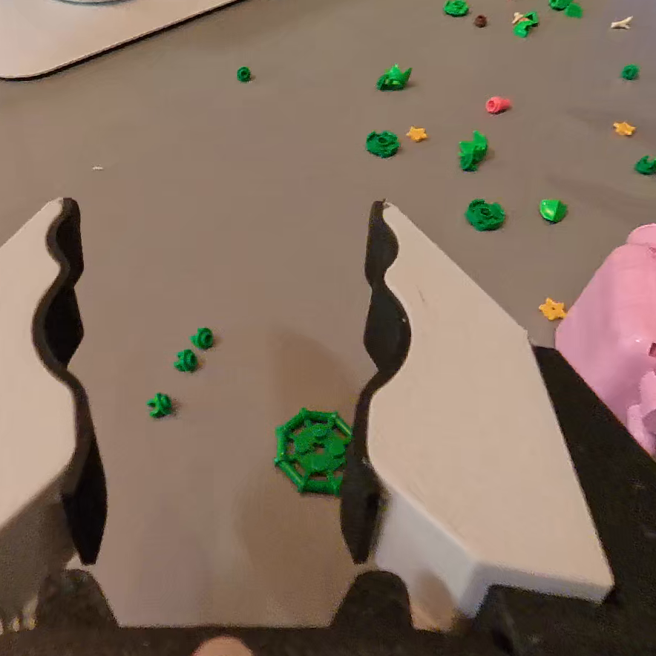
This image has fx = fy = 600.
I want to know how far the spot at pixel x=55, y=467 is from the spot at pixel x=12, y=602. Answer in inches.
0.6 inches
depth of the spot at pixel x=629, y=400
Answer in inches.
7.9 inches
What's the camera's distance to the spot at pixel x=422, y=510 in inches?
2.9 inches
